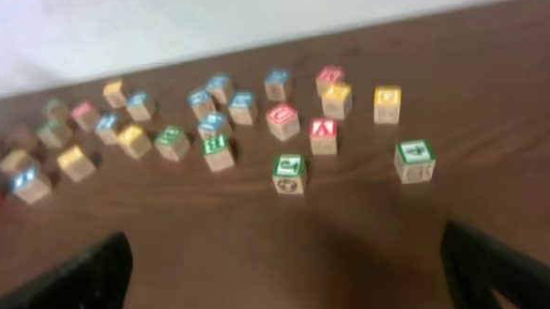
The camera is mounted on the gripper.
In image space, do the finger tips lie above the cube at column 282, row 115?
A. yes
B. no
B
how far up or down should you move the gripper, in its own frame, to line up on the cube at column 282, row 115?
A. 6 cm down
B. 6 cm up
A
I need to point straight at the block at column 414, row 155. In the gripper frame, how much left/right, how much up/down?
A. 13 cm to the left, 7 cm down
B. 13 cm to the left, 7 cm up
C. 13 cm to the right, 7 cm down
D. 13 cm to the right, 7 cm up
C
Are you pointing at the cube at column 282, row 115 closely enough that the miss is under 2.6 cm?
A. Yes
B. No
B
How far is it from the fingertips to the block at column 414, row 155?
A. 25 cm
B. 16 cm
A
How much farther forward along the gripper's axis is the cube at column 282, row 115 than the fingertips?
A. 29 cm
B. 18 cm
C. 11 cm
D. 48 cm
A
